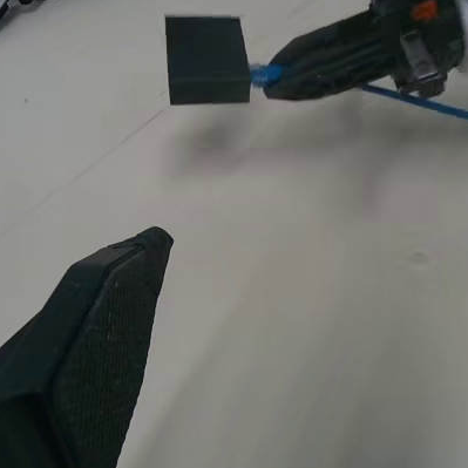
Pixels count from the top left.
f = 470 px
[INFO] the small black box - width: 1.7 inches.
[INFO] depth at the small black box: 9.9 inches.
